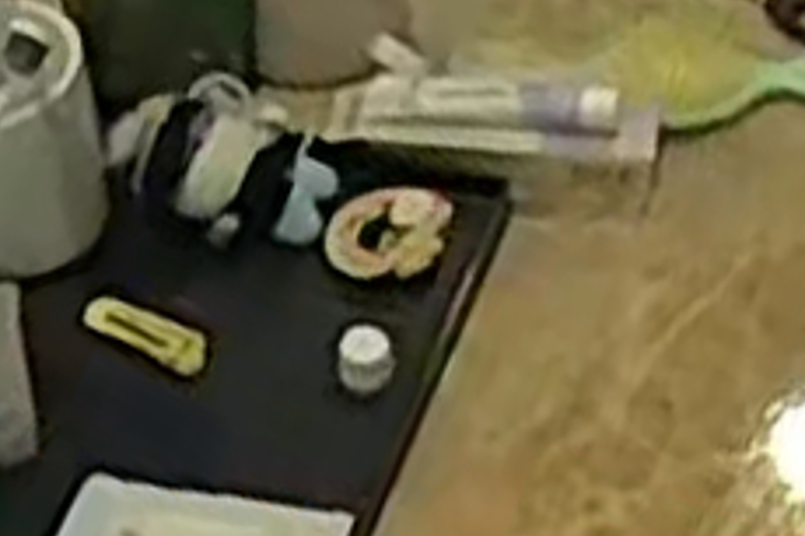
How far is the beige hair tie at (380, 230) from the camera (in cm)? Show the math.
Endpoints: (322, 235), (450, 235)
Actual size ≈ 5.2 cm
Size in the image = 450 - 322 = 128 px
Focal length ≈ 2250 px
Distance = focal length × actual size / size in the image = 2250 × 5.2 / 128 = 91.4 cm
